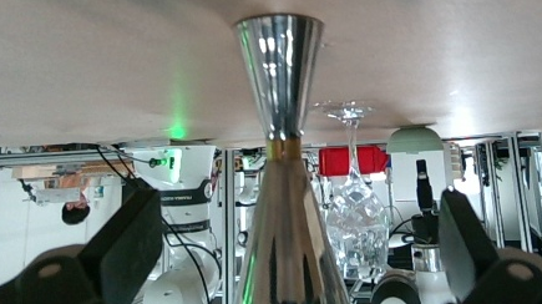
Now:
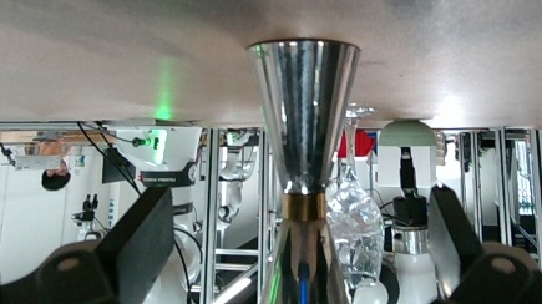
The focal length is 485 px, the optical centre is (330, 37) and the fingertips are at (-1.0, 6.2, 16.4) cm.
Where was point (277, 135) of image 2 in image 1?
[259, 96]
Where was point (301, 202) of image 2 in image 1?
[281, 147]
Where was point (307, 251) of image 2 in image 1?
[284, 194]
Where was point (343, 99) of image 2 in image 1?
[311, 65]
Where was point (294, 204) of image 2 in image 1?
[274, 149]
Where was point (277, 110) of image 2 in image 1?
[258, 75]
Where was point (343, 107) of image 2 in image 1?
[313, 71]
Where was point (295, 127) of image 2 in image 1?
[273, 87]
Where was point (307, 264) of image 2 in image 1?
[283, 207]
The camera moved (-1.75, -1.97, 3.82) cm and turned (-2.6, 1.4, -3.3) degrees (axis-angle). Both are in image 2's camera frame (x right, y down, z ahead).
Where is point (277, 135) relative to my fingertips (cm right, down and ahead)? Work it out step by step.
Match in image 1: (259, 96)
Lens distortion: small
With the camera's turn undone = (259, 96) rotated by (2.6, -1.4, 3.3) degrees = (245, 69)
Shift in y = 69 - 135 = -66 px
Pixels from centre = 69 - 37 = 32 px
Depth = (focal length * move down - pixels from centre * move ahead) / shift = (485 * (-1.97) - 32 * 3.82) / (-66) = (-955.45 - 122.24) / (-66) = -1077.69 / (-66) = 16.3 cm
Right of the camera = (x - centre x) * depth / focal length = (277 - 330) * 16.3 / 485 = -1.8 cm
Down from the camera = (y - centre y) * depth / focal length = (135 - 37) * 16.3 / 485 = 3.3 cm
Offset = (right, down, depth) - fingertips = (-1.8, 3.3, 16.3) - (-1.0, 6.2, 16.4) = (-0.8, -2.9, -0.1) cm
Would the fingertips close on that exact spot? no
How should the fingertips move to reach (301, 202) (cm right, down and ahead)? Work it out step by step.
Match in image 1: (281, 147)
Lens distortion: small
With the camera's turn undone = (281, 147) rotated by (2.6, -1.4, 3.3) degrees = (264, 121)
Shift in y = 121 - 202 = -81 px
Pixels from centre = 121 - 37 = 84 px
Depth = (focal length * move down - pixels from centre * move ahead) / shift = (485 * (-1.97) - 84 * 3.82) / (-81) = (-955.45 - 320.88) / (-81) = -1276.33 / (-81) = 15.8 cm
Right of the camera = (x - centre x) * depth / focal length = (301 - 330) * 15.8 / 485 = -0.9 cm
Down from the camera = (y - centre y) * depth / focal length = (202 - 37) * 15.8 / 485 = 5.4 cm
Offset = (right, down, depth) - fingertips = (-0.9, 5.4, 15.8) - (-1.0, 6.2, 16.4) = (0.1, -0.8, -0.6) cm
Would the fingertips close on that exact spot? yes
